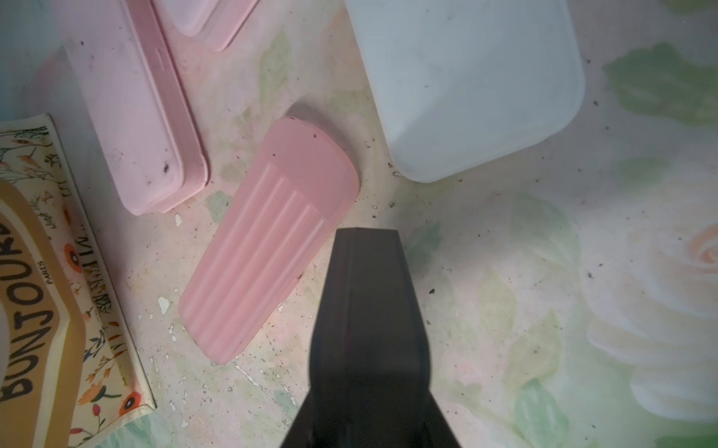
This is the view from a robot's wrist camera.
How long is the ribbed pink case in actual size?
224 mm.
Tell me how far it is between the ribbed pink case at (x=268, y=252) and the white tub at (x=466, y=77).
163 mm.
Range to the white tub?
118 mm.
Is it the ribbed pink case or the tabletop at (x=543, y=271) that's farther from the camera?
The ribbed pink case.
